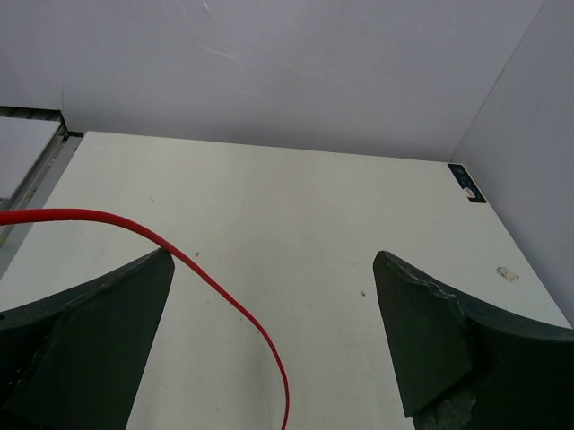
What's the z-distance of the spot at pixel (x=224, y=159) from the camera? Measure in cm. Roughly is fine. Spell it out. Fifty-nine centimetres.
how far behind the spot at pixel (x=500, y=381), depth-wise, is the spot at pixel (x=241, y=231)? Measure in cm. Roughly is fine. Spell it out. Forty-two centimetres.
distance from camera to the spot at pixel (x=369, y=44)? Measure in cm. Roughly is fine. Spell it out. Fifty-five centimetres.
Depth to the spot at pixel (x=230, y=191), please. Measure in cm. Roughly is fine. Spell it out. Fifty-four centimetres.
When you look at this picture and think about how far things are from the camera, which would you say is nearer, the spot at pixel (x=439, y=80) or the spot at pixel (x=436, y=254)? The spot at pixel (x=436, y=254).
